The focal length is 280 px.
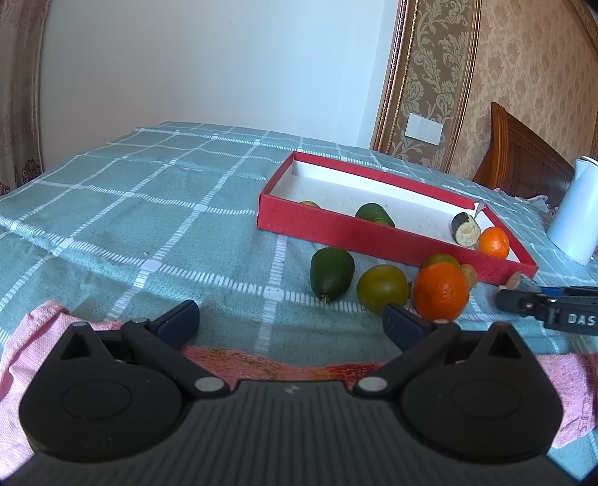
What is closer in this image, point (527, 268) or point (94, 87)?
point (527, 268)

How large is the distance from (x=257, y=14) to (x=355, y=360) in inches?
37.72

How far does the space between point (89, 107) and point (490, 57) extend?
1.668 meters

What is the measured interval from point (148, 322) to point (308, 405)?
0.250ft

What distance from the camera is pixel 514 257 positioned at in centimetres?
27.1

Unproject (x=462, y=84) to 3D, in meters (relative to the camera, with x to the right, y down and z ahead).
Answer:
(0.684, -0.610, 0.837)

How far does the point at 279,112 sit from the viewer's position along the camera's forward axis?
34.34 inches

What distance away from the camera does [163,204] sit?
266 mm

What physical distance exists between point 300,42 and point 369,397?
3.196 ft

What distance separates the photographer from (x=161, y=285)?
0.556ft

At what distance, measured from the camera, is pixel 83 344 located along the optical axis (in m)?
0.072

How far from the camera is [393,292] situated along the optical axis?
0.556 feet

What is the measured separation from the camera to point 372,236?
0.765 ft

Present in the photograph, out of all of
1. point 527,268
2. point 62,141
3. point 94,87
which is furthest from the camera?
point 62,141

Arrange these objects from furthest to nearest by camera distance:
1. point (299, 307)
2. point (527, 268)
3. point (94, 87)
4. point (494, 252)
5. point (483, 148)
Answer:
point (483, 148), point (94, 87), point (494, 252), point (527, 268), point (299, 307)

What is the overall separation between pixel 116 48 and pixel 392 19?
3.070 ft

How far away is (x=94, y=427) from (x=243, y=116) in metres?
0.939

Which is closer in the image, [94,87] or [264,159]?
[264,159]

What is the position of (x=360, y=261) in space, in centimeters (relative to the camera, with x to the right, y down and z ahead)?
(6.0, 2.2, 23.7)

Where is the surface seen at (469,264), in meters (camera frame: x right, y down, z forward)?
(0.166, 0.026, 0.222)

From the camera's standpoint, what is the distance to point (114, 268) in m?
0.171

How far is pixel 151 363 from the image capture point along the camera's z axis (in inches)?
2.78

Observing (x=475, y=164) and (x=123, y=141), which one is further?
(x=475, y=164)
